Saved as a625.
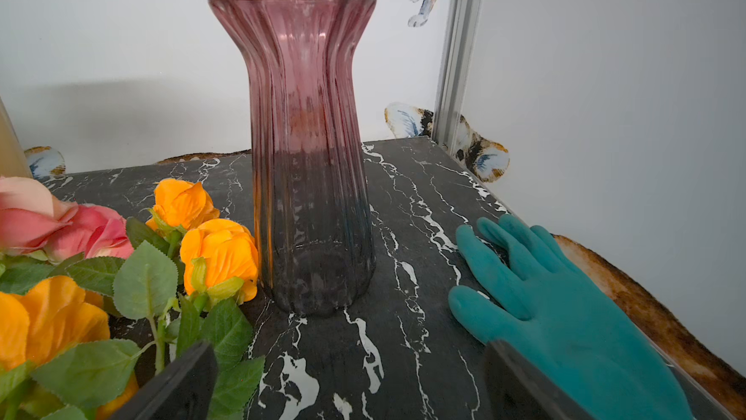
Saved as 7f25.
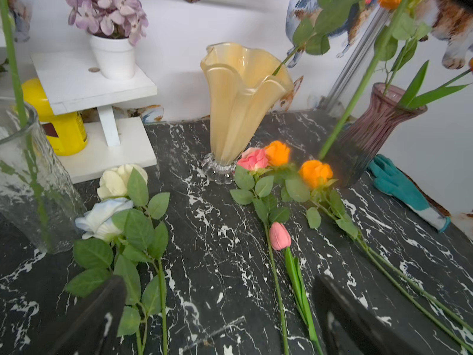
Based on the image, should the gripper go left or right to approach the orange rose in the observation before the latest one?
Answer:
Left.
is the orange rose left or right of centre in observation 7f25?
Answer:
Right.
